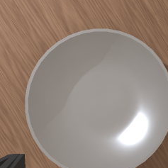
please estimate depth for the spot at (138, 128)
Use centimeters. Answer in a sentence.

It's roughly 31.4 centimetres from the lens.

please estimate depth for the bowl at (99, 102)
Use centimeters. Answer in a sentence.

It's roughly 32.1 centimetres from the lens.

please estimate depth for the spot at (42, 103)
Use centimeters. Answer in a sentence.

It's roughly 30.6 centimetres from the lens.

